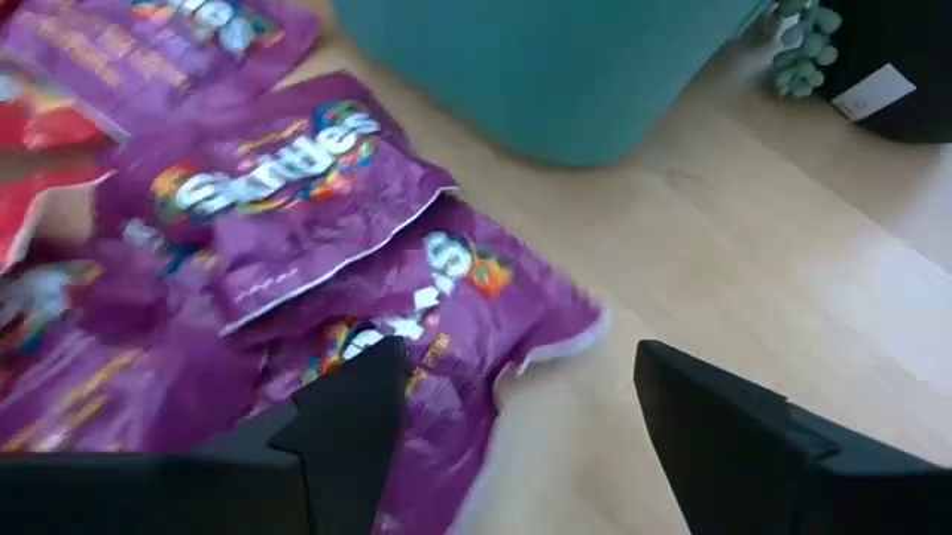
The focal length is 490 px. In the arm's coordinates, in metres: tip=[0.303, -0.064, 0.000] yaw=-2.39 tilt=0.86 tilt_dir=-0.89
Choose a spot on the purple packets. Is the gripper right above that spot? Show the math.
Purple packets: pixel (298, 170)
Going straight down, the gripper lands at: (523, 358)
Offset right in the image ~ -0.058 m
Offset up in the image ~ 0.045 m
Image right, in the arm's axes = (cos(yaw), sin(yaw)) = (cos(-2.39), sin(-2.39)) = (-0.731, -0.683)
Image up, in the arm's axes = (-sin(yaw), cos(yaw)) = (0.683, -0.731)
Move = offset right * image right + offset up * image up = -0.058 * (-0.731, -0.683) + 0.045 * (0.683, -0.731) = (0.073, 0.007) m
New position = tip + move = (0.303, -0.064) + (0.073, 0.007) = (0.376, -0.057) m
Length of the move = sqrt(0.073**2 + 0.007**2) = 0.073 m
Lined up (within 0.02 m)? 0.073 >= 0.02, so no
